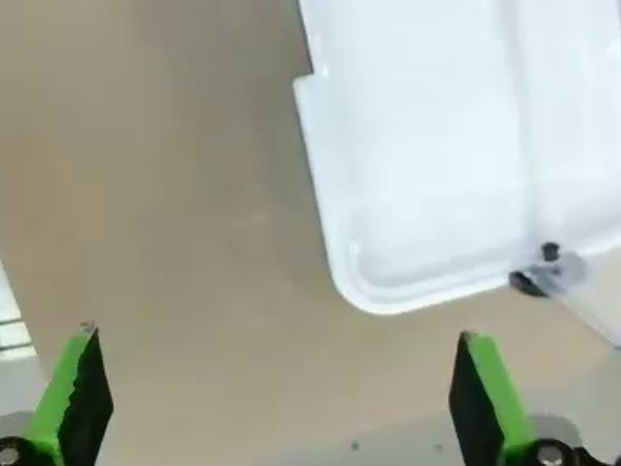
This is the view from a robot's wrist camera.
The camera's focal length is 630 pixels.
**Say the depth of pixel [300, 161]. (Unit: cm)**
about 43.6 centimetres

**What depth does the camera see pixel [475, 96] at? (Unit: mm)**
about 426 millimetres

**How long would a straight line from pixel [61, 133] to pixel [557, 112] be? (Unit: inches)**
about 14.1 inches

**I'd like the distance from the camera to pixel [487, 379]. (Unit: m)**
about 0.118 metres

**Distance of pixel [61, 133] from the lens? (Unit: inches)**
about 16.1 inches

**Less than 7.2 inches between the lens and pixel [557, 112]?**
no

